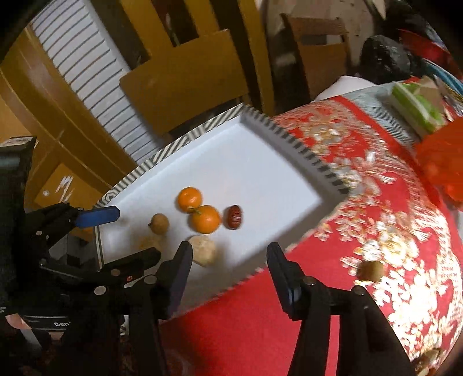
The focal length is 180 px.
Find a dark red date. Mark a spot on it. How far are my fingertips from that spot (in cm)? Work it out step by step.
Where the fingertips would meet: at (230, 248), depth ≈ 12.9 cm
Dark red date: at (233, 217), depth ≈ 20.2 cm
Ahead = object depth − fingertip depth = 20.2 − 12.9 = 7.3 cm
Right of the fingertips ≈ 0.5 cm
Down from the fingertips ≈ -1.6 cm
Straight-line distance = √(ahead² + right² + down²) = √(7.3² + 0.5² + (-1.6)²) = 7.5 cm
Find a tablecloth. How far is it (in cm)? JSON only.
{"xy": [376, 202], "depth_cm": 17.6}
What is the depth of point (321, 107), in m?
0.276
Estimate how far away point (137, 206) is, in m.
0.268
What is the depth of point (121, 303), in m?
0.056
